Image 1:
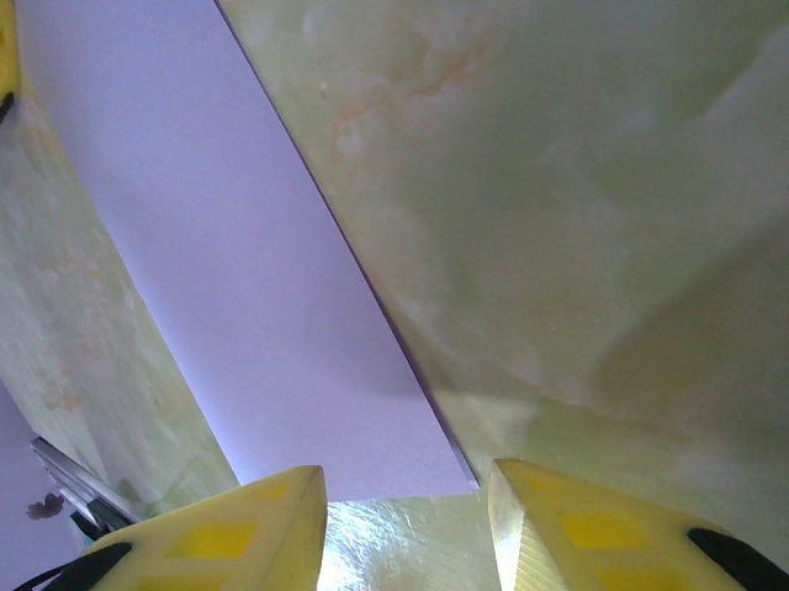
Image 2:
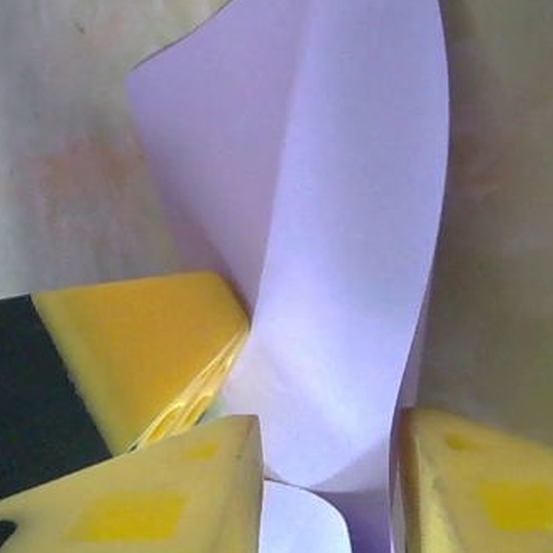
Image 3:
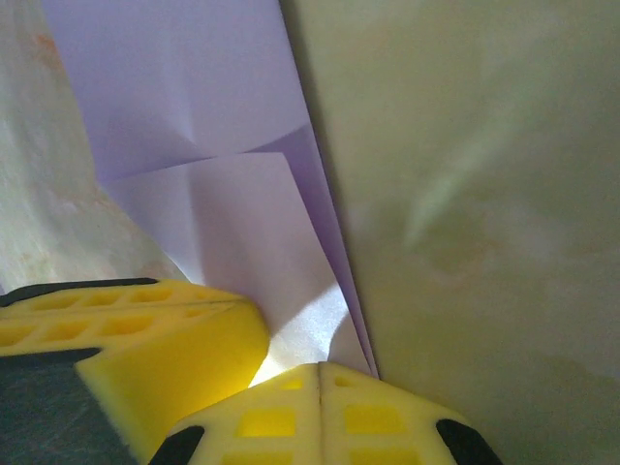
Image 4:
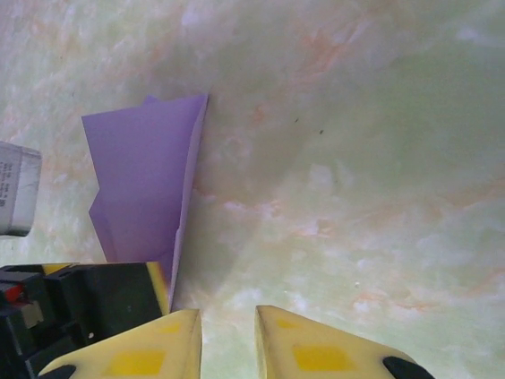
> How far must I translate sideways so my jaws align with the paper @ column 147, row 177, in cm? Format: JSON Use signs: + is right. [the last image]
{"right_cm": -5.4}
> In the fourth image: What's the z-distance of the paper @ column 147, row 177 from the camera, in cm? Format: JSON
{"value_cm": 24.9}
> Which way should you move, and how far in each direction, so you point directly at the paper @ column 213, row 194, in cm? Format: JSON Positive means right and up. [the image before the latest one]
{"right_cm": -2.7, "up_cm": 4.1}
